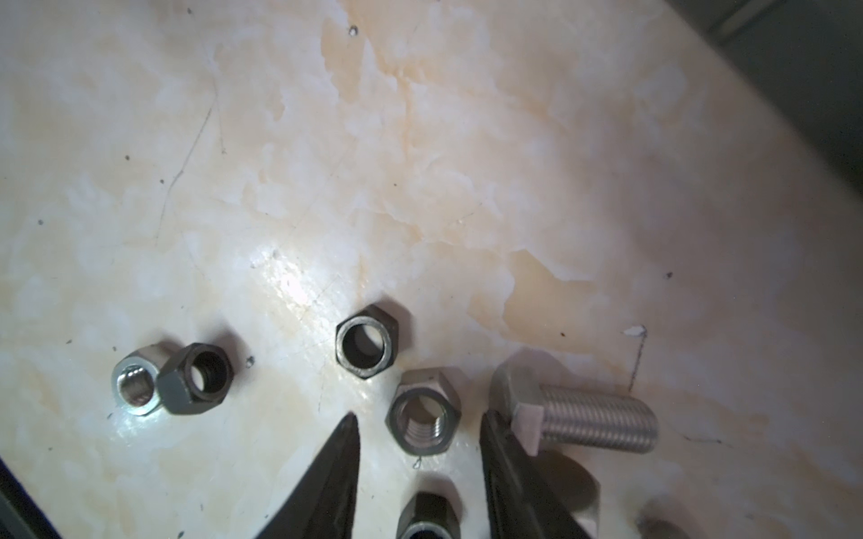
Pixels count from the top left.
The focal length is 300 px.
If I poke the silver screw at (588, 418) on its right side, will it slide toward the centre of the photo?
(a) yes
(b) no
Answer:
(a) yes
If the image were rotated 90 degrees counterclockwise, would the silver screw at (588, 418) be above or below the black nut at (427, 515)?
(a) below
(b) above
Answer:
(b) above
